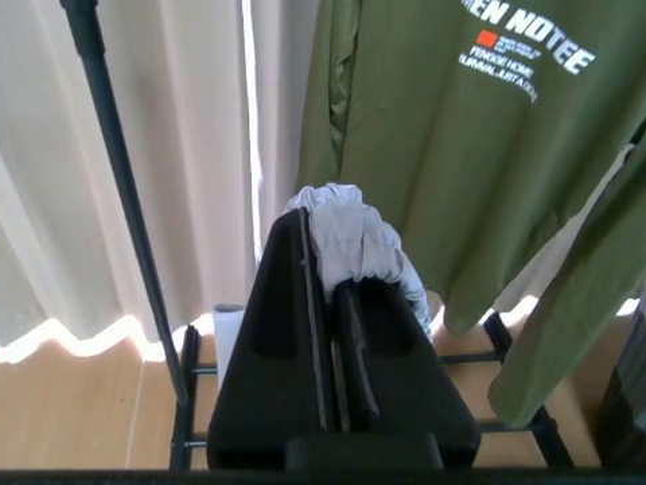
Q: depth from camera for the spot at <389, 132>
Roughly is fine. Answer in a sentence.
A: The spot at <389, 132> has a depth from the camera of 23 inches.
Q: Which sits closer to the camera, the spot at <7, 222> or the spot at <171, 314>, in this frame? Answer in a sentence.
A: Of the spot at <7, 222> and the spot at <171, 314>, the shallower in depth is the spot at <7, 222>.
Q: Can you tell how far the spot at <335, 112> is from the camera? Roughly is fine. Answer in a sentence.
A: Judging by eye, the spot at <335, 112> is 26 inches from the camera.
